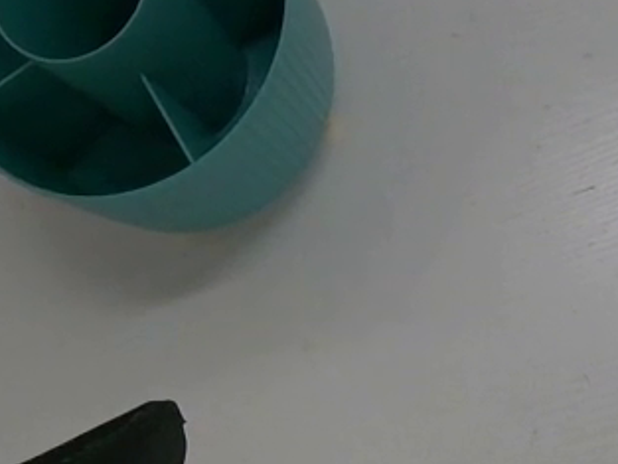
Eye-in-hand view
Pixel (502, 32) appears at a camera distance of 0.376m.
Between pixel (360, 36) and pixel (186, 99), the one lying at greater depth is pixel (360, 36).
The camera sees pixel (305, 322) at a depth of 0.376m.
Pixel (534, 253) has a depth from the camera of 0.350m.
